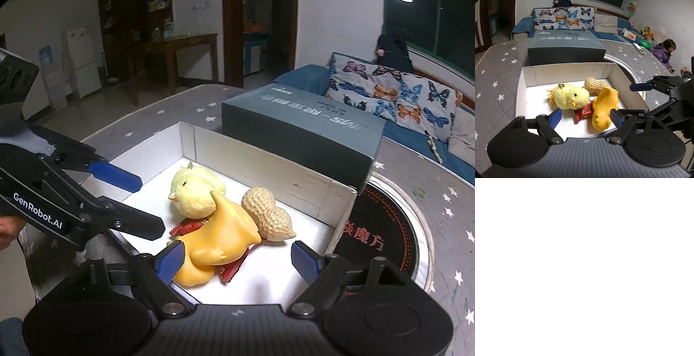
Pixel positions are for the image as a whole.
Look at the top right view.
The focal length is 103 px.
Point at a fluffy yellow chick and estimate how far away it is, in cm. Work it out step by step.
Position in the image: (569, 97)
Opposite edges: (568, 109), (568, 83)
Size in the image = 109 − 83 = 26 px
Actual size ≈ 5.4 cm
Distance from the camera = focal length × actual size ÷ size in the image = 103 × 5.4 ÷ 26 = 21.4 cm
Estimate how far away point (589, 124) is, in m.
0.225
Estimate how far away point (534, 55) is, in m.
0.292
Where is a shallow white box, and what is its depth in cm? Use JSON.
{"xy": [570, 71], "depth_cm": 27.6}
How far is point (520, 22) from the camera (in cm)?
100.2
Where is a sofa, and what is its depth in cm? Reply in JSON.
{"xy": [562, 17], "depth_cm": 146.6}
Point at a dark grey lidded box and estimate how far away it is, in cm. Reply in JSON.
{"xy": [565, 46], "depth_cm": 31.1}
